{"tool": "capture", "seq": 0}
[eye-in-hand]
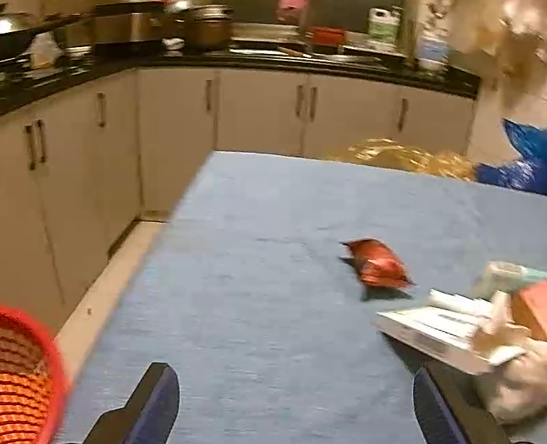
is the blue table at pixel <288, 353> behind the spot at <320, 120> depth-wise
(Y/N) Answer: N
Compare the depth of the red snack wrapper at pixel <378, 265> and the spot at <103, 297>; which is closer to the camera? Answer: the red snack wrapper at pixel <378, 265>
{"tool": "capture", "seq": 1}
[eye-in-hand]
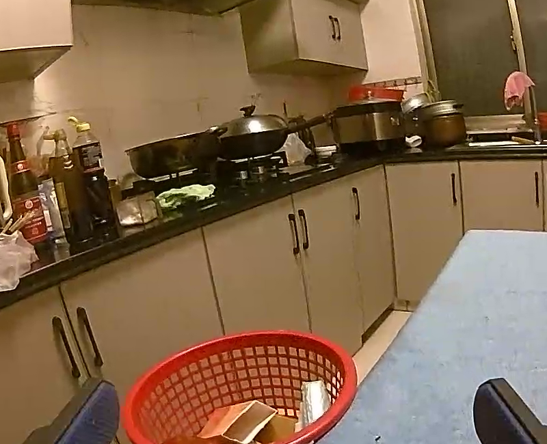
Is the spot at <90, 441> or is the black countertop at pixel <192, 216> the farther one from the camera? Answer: It's the black countertop at pixel <192, 216>.
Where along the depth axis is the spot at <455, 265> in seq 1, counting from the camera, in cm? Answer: That's 55.0 centimetres.
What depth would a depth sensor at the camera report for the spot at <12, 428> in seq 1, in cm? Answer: Roughly 59.5 centimetres.
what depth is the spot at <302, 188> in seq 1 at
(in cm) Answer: 135.3 centimetres, roughly.
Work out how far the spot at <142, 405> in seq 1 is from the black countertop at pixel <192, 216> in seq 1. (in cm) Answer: That's roughly 65.3 centimetres.
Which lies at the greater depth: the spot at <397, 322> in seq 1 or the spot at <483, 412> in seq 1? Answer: The farther one is the spot at <397, 322> in seq 1.
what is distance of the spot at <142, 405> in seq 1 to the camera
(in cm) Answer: Estimated at 34.8 centimetres.
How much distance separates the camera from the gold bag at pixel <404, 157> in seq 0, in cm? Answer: Around 112.1 centimetres.
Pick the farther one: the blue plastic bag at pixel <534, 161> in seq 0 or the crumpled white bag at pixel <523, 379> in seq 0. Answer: Farther: the blue plastic bag
